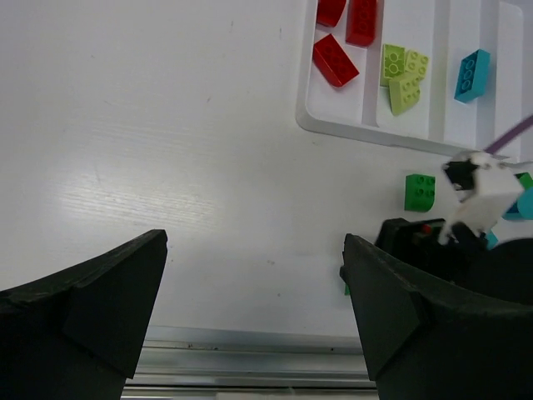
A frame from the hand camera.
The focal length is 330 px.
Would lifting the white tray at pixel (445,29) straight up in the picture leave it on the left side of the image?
No.
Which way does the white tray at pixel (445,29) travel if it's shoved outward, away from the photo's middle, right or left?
Right.
